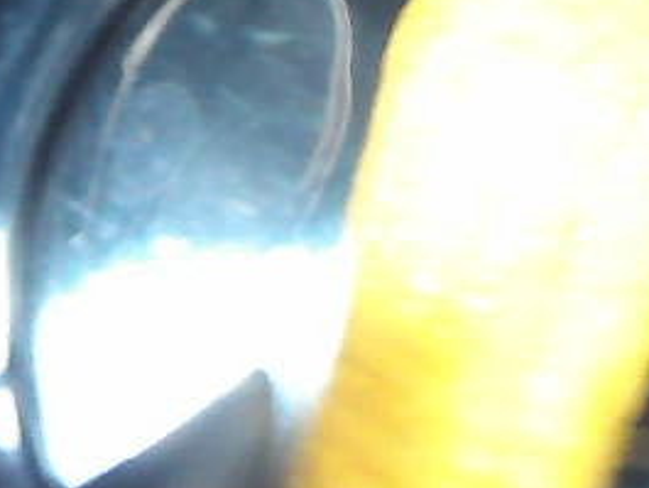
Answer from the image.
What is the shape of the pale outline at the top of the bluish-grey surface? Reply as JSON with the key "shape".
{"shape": "curved loop"}
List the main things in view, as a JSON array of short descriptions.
["bright yellow object", "shiny bluish-grey surface with curved outlines", "bright white patch", "dark pointed shape"]
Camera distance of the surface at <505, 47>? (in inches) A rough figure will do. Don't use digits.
four inches
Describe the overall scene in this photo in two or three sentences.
This is a blurry, overexposed close-up. A bright yellow object with a washed-out, nearly white middle fills the right side, and a shiny, bluish-grey surface with curved outlines takes up the left. A very bright white patch covers the lower left, with a dark, pointed shape at the bottom.
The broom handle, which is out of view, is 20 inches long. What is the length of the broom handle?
The broom handle is 20 inches long.
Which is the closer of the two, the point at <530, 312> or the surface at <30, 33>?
the point at <530, 312>
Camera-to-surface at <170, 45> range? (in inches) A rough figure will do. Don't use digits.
six inches
